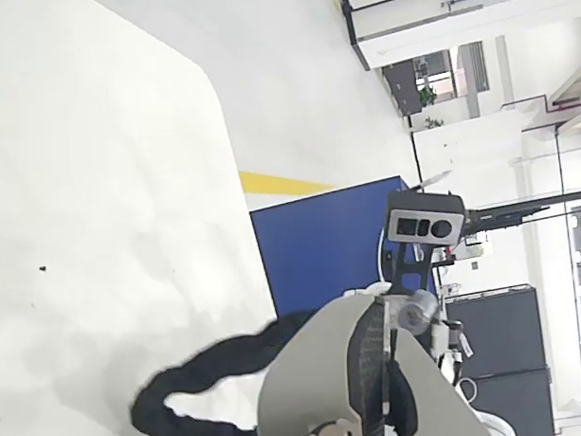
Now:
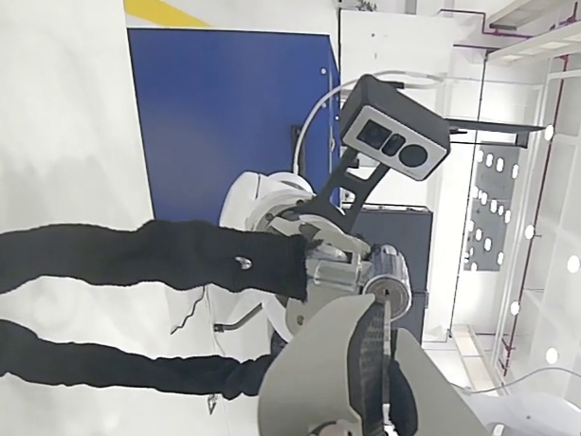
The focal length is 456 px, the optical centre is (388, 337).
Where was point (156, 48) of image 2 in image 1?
[275, 221]
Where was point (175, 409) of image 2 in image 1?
out of view
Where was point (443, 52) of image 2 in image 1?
[513, 140]
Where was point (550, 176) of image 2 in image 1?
out of view
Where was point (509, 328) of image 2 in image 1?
out of view
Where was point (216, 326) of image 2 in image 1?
hidden
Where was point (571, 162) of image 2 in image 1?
out of view
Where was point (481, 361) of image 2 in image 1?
out of view
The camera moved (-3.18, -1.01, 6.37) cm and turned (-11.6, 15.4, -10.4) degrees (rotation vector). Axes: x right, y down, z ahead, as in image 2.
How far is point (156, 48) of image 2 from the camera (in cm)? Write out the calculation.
Same point in image 1: (275, 221)
Lens distortion: too large to triangulate
Estimated depth ≈ 66.9 cm
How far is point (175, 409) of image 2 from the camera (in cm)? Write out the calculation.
Same point in image 1: out of view, so can't triangulate
Estimated depth ≈ 224.5 cm
